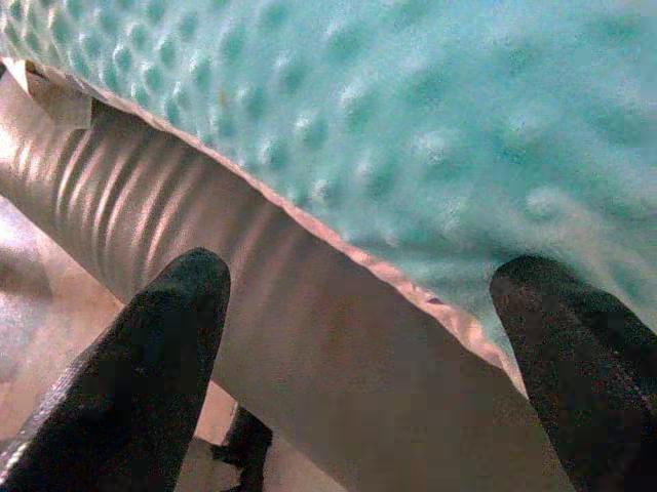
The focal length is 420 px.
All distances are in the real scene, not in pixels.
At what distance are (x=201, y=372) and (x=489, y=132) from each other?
7.4 cm

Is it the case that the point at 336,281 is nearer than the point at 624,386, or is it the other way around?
the point at 624,386

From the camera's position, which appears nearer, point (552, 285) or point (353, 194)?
point (552, 285)

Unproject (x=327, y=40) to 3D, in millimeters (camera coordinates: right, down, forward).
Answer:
(0, -47, 96)

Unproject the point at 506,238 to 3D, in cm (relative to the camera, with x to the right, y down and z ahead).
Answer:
(4.0, -0.1, 9.3)

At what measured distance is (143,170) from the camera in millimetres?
251

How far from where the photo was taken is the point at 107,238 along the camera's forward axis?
0.863 ft

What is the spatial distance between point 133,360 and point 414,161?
6.8 cm

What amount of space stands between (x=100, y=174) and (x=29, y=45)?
0.08 m

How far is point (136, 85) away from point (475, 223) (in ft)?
0.45

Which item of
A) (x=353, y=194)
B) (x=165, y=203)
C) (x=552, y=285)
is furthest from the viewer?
(x=165, y=203)

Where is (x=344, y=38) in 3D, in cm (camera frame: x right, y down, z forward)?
(0.4, -4.6, 9.3)

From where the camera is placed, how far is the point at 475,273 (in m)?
0.11

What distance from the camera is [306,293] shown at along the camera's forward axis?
0.612 feet

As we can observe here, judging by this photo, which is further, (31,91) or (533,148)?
(31,91)

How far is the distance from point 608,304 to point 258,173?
10.1 centimetres

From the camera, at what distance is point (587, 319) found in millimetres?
69

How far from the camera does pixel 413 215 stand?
0.329 ft

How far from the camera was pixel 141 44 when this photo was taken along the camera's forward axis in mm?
144

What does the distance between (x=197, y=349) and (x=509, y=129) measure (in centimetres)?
7.3

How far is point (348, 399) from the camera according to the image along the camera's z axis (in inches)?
6.87

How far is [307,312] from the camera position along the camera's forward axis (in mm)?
184

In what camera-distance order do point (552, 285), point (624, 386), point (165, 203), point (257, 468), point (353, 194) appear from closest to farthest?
point (624, 386), point (552, 285), point (353, 194), point (165, 203), point (257, 468)
